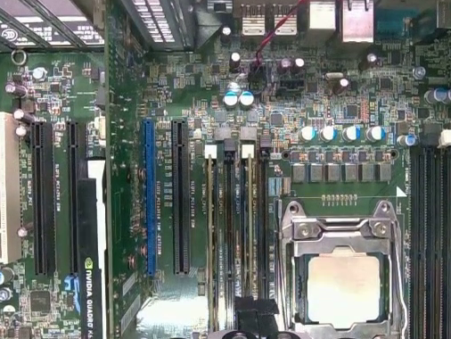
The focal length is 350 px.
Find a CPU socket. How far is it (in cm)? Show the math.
Pixel: (341, 271)
Edges: (277, 276), (402, 276)
Size in pixels = 402 − 277 = 125 px
Actual size ≈ 7.6 cm
Depth = focal length × actual size ÷ size in pixels = 350 × 7.6 ÷ 125 = 21.3 cm
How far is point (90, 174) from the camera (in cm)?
14.8
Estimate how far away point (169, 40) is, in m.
0.196
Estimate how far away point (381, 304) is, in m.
0.210
